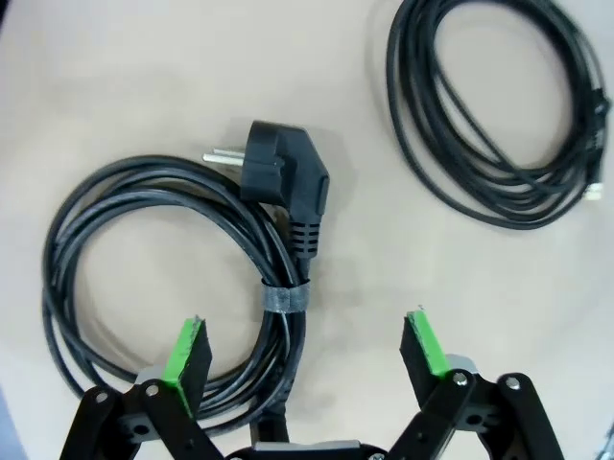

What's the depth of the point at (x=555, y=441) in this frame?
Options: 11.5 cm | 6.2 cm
6.2 cm
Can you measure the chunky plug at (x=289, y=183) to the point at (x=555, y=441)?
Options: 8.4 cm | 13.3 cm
13.3 cm
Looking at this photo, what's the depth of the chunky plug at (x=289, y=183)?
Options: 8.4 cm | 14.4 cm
14.4 cm
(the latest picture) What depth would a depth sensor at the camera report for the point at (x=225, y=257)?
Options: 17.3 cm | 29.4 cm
17.3 cm
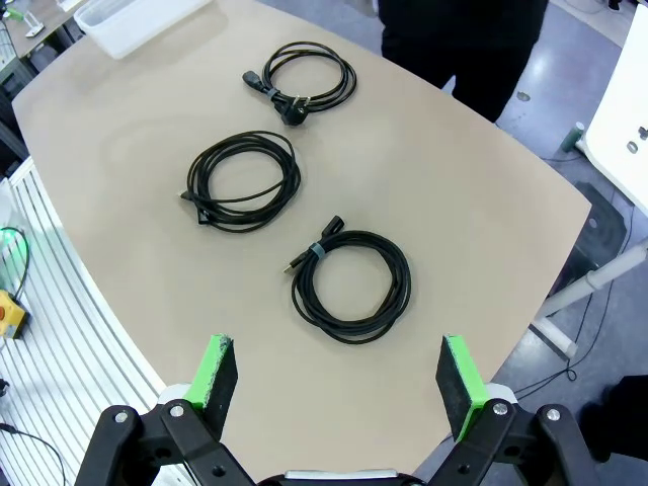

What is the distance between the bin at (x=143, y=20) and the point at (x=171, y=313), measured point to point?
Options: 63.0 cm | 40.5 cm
63.0 cm
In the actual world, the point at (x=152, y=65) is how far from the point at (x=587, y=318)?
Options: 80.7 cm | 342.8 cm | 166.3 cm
166.3 cm
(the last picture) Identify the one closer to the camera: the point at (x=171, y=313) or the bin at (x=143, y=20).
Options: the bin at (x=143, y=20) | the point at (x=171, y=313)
the point at (x=171, y=313)
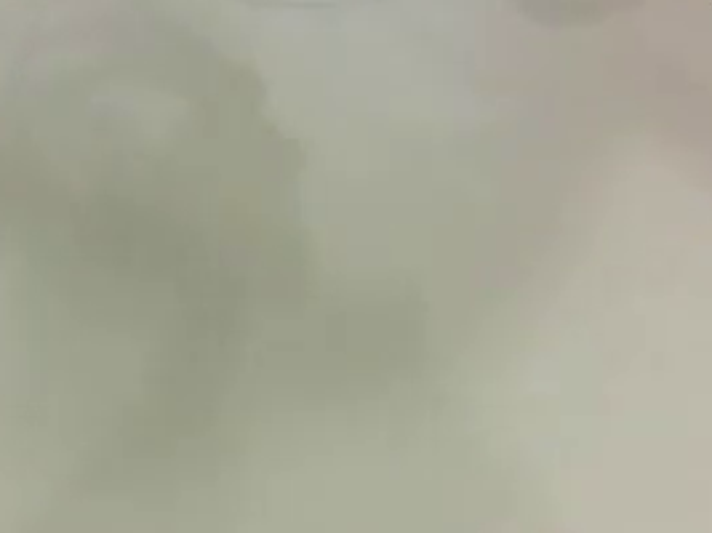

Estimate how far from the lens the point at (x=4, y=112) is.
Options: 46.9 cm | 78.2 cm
46.9 cm
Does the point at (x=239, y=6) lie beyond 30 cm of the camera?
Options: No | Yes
Yes
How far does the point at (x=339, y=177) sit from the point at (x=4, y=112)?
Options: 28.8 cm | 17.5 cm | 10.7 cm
17.5 cm
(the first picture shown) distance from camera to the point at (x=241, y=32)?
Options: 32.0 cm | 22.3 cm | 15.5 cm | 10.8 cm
15.5 cm
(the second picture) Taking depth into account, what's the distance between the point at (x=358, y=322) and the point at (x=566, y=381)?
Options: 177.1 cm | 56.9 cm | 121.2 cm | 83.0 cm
121.2 cm
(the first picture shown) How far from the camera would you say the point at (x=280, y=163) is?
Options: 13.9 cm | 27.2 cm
13.9 cm
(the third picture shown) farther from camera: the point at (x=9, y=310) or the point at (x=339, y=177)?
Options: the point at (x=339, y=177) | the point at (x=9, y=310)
the point at (x=339, y=177)
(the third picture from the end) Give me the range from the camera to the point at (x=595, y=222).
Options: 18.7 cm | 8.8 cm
18.7 cm
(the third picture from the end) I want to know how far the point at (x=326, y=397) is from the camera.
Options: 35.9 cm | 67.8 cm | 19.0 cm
19.0 cm
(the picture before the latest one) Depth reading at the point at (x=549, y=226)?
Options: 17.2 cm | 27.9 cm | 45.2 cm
45.2 cm
